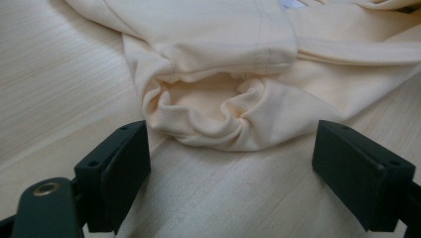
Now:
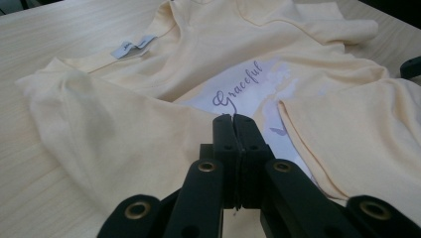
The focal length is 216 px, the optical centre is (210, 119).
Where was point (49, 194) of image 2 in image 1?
[67, 34]
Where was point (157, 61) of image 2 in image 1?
out of view
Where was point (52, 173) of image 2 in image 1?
[68, 23]
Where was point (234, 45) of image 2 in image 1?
out of view
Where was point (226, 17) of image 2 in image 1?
out of view
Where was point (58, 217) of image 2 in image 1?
[77, 45]
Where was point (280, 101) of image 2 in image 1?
out of view
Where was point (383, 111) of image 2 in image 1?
out of view
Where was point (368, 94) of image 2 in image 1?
out of view
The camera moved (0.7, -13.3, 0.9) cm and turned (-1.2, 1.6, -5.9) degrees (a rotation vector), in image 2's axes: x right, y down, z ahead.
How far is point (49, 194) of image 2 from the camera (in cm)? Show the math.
Match in image 1: (67, 34)
Lens distortion: small
Corrected for the turn = (67, 34) rotated by (1.2, -1.6, 5.9) degrees = (67, 12)
Parallax in y = 12 − 194 = -182 px
Pixels from centre = 12 − 119 = -107 px
Depth = (focal length × move down − pixels from centre × move ahead) ÷ parallax = (216 × (-13.3) − (-107) × 0.9) ÷ (-182) = (-2872.8 − (-96.3)) ÷ (-182) = -2776.5 ÷ (-182) = 15.3 cm
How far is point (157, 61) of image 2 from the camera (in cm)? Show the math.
Match in image 1: out of view, so can't triangulate
Depth by eye ≈ 21.2 cm
